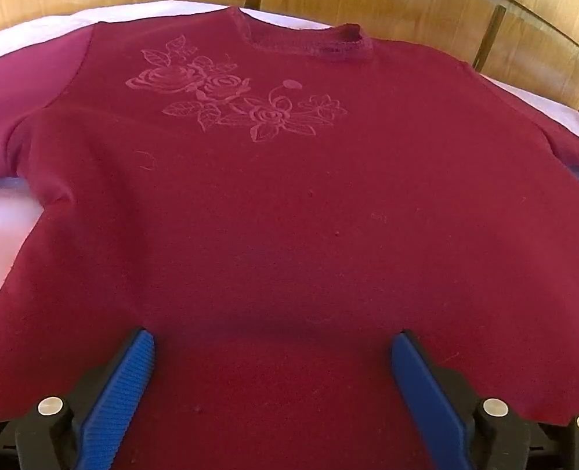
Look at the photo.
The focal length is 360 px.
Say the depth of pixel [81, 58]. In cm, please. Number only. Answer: 18.2
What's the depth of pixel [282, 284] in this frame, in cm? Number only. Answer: 11.9
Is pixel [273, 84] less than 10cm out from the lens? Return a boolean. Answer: False
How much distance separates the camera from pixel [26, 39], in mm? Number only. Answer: 244
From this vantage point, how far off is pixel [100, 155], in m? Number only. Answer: 0.138
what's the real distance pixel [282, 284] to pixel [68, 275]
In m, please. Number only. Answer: 0.072
